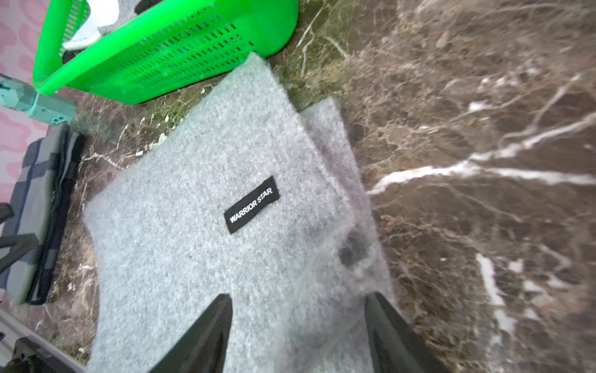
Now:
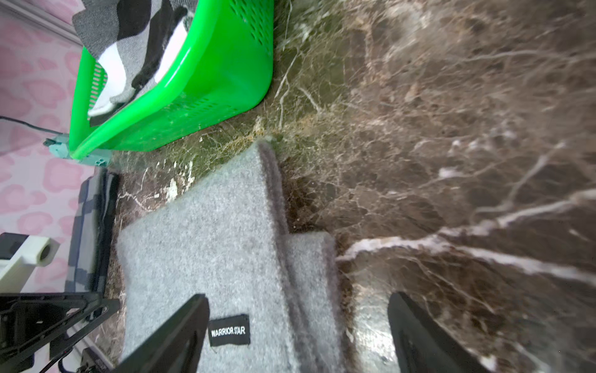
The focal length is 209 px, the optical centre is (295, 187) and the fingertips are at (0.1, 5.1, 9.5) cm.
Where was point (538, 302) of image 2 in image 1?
[559, 207]
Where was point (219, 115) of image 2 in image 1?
[235, 57]
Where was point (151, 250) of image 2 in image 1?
[137, 194]
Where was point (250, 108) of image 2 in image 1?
[267, 56]
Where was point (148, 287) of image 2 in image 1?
[135, 234]
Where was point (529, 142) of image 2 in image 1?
[549, 77]
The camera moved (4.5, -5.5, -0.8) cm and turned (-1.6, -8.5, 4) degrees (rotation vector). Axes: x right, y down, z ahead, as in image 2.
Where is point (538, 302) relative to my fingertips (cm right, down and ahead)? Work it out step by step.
Same point in image 1: (559, 207)
Lens distortion: small
Corrected for the turn = (559, 207) rotated by (1.6, 8.5, -4) degrees = (659, 181)
Parallax in x = 659 - 538 = 121 px
Pixels from centre = 659 - 295 = 364 px
Depth = (focal length · move right - pixels from centre · move ahead) / parallax = (209 · 4.5 - 364 · (-0.8)) / 121 = (940.5 - (-291.2)) / 121 = 1231.7 / 121 = 10.2 cm
Right of the camera ≈ 11.9 cm
Down from the camera ≈ 5.3 cm
Offset = (right, down, depth) - fingertips = (11.9, 5.3, 10.2) - (0.1, 5.1, 9.5) = (11.8, 0.2, 0.7) cm
Between the fingers? no
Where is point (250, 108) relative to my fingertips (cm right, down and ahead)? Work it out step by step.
Same point in image 1: (267, 56)
Lens distortion: small
Corrected for the turn = (267, 56) rotated by (1.6, 8.5, -4) degrees = (289, 51)
Parallax in y = 51 - 108 = -57 px
Pixels from centre = 51 - 187 = -136 px
Depth = (focal length · move down - pixels from centre · move ahead) / parallax = (209 · (-5.5) - (-136) · (-0.8)) / (-57) = (-1149.5 - 108.8) / (-57) = -1258.3 / (-57) = 22.1 cm
Right of the camera ≈ -4.8 cm
Down from the camera ≈ -7.7 cm
Offset = (right, down, depth) - fingertips = (-4.8, -7.7, 22.1) - (0.1, 5.1, 9.5) = (-4.9, -12.8, 12.6) cm
Between the fingers? no
